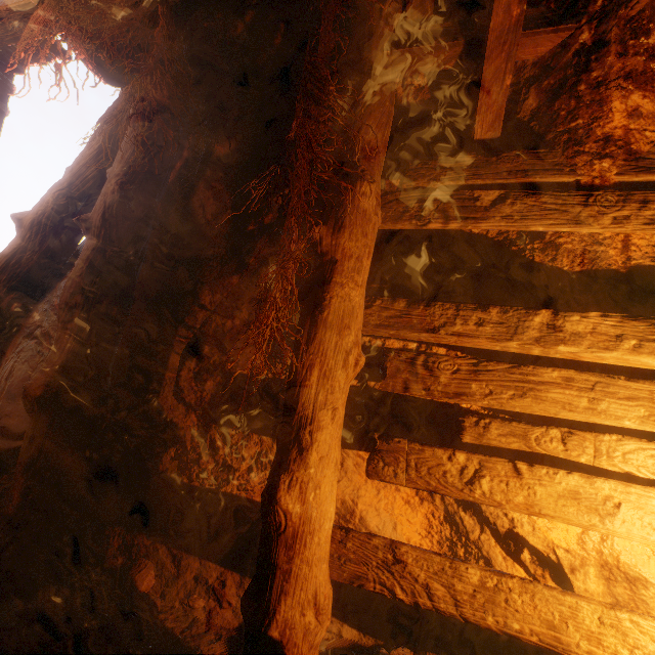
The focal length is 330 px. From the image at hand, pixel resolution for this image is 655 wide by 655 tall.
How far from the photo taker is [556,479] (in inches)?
62.4

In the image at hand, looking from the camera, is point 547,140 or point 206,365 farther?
point 206,365

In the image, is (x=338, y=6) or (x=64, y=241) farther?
(x=64, y=241)

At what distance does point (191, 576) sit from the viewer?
92.8 inches

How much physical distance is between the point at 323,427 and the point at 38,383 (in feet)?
6.75

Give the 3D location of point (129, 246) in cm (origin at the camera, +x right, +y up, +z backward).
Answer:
(-156, 64, -257)

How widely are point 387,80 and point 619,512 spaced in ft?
8.61

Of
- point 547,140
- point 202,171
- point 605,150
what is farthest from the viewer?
point 202,171

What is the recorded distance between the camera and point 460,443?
216 cm

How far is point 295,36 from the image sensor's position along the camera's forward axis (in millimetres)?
2332

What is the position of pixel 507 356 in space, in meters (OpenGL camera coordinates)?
(1.09, -0.18, -1.99)

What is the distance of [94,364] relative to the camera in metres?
2.42

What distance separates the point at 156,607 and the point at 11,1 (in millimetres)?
4989

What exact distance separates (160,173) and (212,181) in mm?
444

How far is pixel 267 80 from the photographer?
242 cm

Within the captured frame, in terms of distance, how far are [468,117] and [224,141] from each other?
77.5 inches

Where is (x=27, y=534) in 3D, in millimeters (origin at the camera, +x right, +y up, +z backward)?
(-1978, -1365, -2156)

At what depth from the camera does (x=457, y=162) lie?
2.05 meters

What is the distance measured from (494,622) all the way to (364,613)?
1.10 m

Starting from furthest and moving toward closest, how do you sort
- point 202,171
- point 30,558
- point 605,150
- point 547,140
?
1. point 202,171
2. point 30,558
3. point 547,140
4. point 605,150

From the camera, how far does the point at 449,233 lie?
226cm

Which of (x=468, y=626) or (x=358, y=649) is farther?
(x=358, y=649)

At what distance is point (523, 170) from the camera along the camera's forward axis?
193 centimetres
